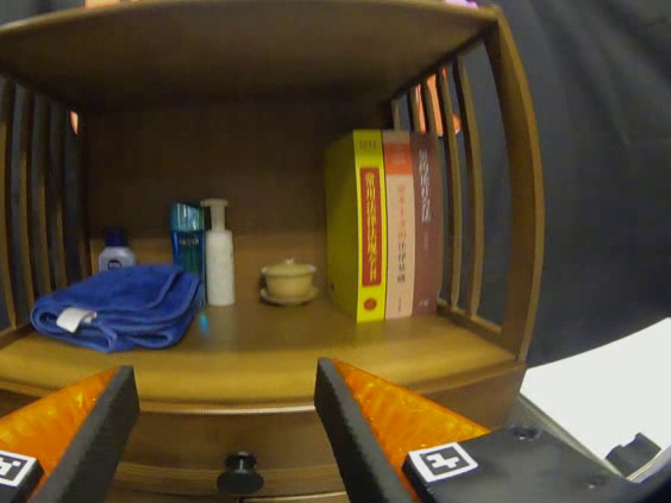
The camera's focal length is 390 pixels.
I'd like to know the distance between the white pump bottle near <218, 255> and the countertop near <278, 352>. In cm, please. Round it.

23

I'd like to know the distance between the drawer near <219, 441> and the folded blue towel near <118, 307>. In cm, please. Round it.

20

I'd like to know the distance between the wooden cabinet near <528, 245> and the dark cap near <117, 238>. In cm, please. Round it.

56

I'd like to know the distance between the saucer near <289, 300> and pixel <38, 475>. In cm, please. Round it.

51

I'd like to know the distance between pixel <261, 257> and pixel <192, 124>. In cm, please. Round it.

28

